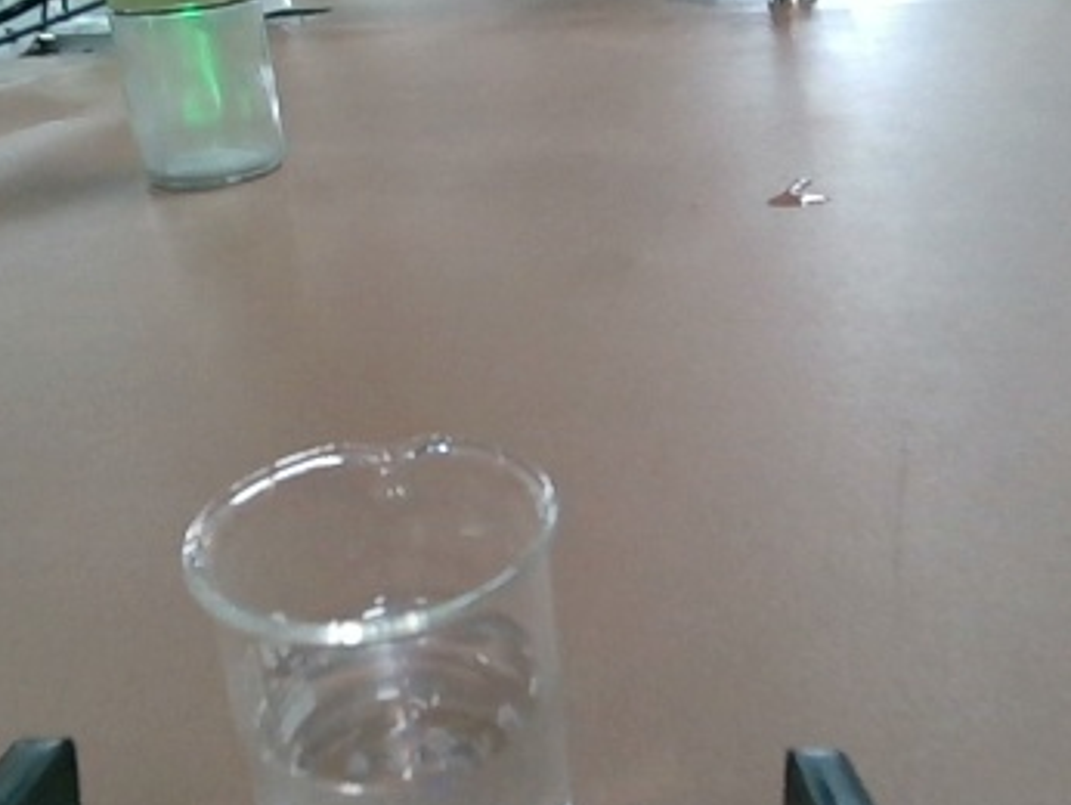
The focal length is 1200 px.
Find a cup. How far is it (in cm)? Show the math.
Location: (372, 577)
Opposite edges: (238, 726), (563, 709)
Size in pixels = √((563 − 238)² + (726 − 709)²) = 325 px
Physical size ≈ 4.6 cm
Depth = focal length × physical size / size in pixels = 1200 × 4.6 / 325 = 17.0 cm
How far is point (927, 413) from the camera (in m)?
0.302
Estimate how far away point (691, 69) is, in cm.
74.2
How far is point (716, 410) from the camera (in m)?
0.314
